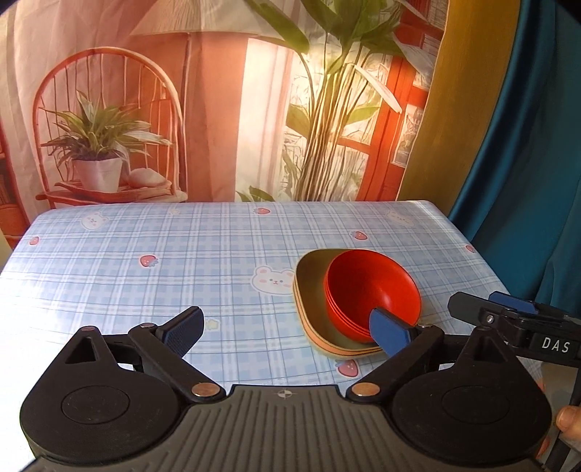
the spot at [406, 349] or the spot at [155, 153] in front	spot at [406, 349]
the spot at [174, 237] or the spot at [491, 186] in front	spot at [174, 237]
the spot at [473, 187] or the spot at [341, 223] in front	spot at [341, 223]
